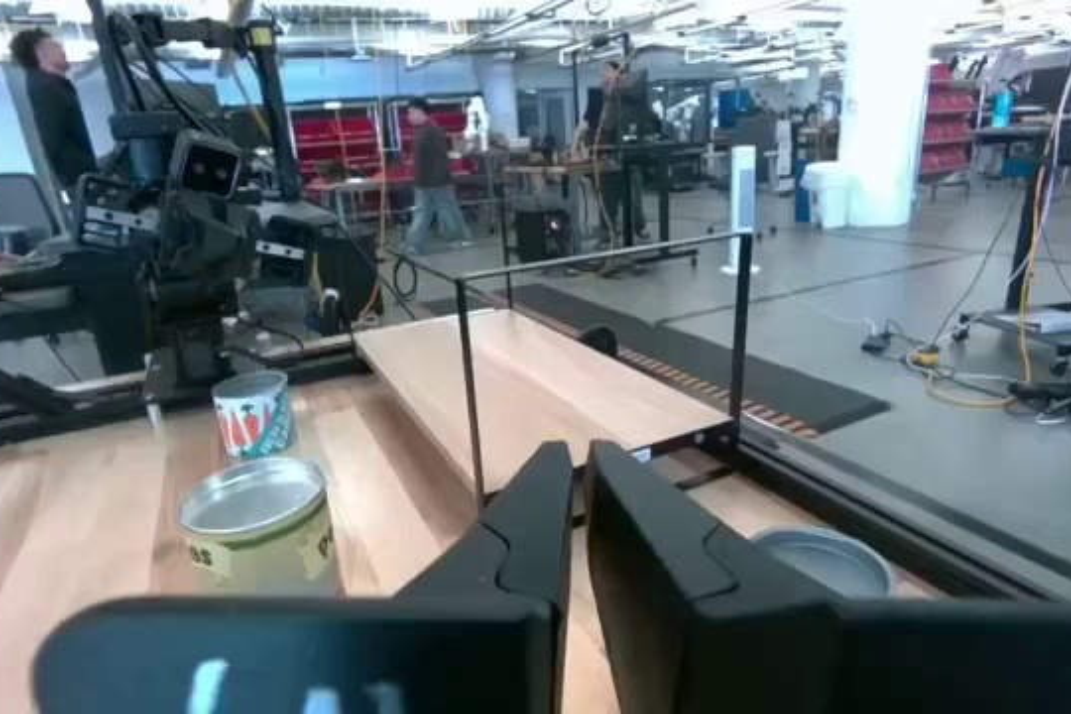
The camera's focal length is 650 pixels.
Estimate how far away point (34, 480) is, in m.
0.540
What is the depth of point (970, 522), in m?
1.829
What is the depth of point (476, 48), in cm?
494.3
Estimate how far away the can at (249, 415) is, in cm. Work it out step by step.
Real size ≈ 5.7 cm
Endpoints: (219, 422), (289, 408)
Size in pixels = √((289 - 219)² + (422 - 408)²) = 71 px
Depth = focal length · real size / size in pixels = 650 · 5.7 / 71 = 52.2 cm
